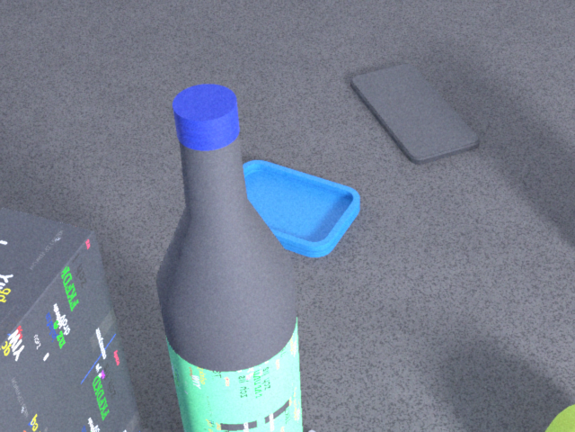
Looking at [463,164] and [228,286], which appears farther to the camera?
[463,164]

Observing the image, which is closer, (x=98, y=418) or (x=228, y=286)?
(x=228, y=286)

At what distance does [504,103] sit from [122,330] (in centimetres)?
45.5

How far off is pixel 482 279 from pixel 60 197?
387 millimetres

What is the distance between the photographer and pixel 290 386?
0.542 m

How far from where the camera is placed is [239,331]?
48.3 cm

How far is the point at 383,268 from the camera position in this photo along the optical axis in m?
0.768

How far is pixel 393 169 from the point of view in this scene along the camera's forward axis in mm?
864

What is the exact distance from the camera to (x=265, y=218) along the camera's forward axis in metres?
0.815

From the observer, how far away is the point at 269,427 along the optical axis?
1.792 ft

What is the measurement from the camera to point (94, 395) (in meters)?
0.573

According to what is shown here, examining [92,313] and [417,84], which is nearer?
[92,313]

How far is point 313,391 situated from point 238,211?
0.254 metres

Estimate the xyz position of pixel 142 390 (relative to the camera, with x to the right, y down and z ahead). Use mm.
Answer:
(-107, 129, 684)

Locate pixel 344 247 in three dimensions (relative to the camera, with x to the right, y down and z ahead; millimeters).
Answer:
(49, 26, 789)

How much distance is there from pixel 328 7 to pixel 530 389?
57.7 centimetres

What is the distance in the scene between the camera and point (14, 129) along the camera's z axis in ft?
3.070
